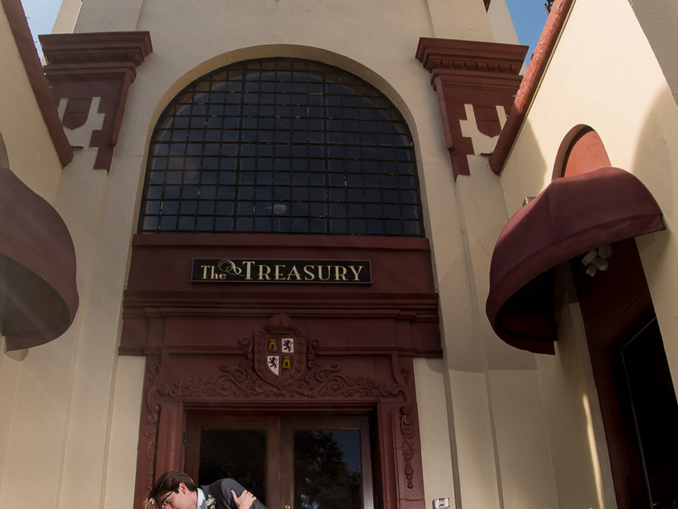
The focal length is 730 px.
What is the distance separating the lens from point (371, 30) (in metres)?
11.5

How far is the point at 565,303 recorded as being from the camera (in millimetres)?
8017

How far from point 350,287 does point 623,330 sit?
3113 mm

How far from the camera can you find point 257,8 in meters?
11.6

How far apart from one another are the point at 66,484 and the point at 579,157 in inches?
245

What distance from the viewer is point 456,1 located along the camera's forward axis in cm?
1211

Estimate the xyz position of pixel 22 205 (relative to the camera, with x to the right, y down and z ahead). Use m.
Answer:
(-2.74, -0.42, 6.33)

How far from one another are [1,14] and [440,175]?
18.1 ft

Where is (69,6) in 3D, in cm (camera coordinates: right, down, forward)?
(-460, -422, 1252)

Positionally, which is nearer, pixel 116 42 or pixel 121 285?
pixel 121 285

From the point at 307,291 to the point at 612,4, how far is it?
4321 mm

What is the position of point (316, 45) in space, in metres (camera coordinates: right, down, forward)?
(-0.35, -3.15, 11.16)

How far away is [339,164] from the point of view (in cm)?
1012

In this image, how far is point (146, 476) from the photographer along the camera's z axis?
750 centimetres

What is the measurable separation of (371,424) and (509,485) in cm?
160

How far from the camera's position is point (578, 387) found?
775cm

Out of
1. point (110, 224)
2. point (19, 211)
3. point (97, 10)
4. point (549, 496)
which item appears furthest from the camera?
point (97, 10)

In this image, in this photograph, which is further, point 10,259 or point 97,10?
point 97,10

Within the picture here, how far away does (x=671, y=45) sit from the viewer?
20.4 ft

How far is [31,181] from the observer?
27.3 feet

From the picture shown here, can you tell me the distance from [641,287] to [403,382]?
9.20 feet

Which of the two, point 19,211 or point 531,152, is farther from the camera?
point 531,152

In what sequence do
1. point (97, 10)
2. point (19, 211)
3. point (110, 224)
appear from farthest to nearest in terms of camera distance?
point (97, 10) > point (110, 224) > point (19, 211)
